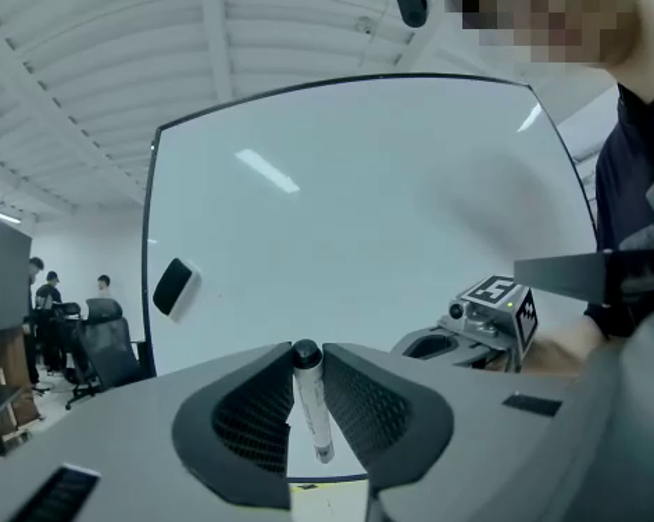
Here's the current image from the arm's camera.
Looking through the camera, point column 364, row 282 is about 36.5 cm away.
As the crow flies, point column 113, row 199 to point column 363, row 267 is 422.0 cm.
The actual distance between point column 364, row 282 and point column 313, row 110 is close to 39.1 cm.
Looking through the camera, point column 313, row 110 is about 40.6 cm away.
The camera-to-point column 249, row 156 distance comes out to 39.9 cm.
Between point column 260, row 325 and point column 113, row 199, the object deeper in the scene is point column 113, row 199.
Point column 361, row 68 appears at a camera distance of 141.1 cm.
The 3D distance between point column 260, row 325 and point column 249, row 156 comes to 34.8 cm.
